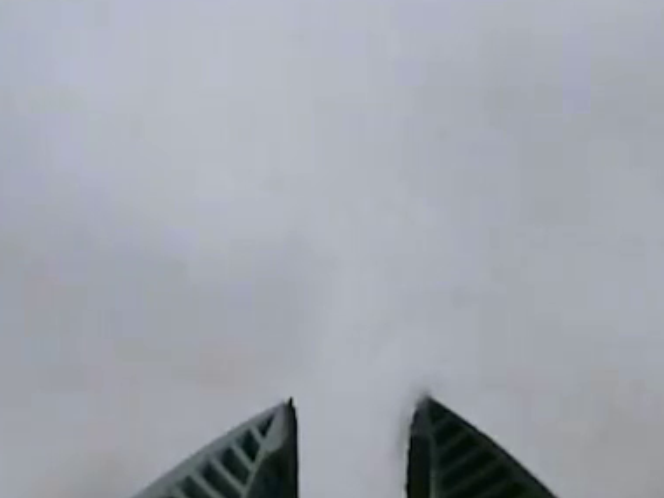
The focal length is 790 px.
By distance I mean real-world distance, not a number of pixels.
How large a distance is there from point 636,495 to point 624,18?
3.90 inches

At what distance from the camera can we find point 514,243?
0.165 metres

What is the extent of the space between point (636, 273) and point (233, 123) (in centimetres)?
8.9

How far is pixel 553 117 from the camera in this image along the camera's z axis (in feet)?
0.543

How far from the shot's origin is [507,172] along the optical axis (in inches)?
6.49

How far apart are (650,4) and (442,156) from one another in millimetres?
53

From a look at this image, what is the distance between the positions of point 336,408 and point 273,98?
2.53 inches

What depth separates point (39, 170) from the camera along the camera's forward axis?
15.8 cm

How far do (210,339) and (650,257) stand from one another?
9.3cm

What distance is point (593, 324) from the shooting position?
0.166 metres

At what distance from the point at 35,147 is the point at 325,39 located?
0.062 m

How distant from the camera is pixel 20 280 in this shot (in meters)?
0.158

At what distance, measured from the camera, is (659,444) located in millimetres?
167

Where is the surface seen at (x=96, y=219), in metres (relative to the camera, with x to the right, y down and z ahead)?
(-0.047, -0.006, 0.159)

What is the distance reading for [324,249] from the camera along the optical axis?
162 mm

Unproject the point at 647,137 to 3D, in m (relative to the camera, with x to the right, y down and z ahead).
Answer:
(0.065, -0.023, 0.167)

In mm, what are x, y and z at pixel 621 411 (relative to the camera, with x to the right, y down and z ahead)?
(60, 34, 167)

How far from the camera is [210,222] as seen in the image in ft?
0.526
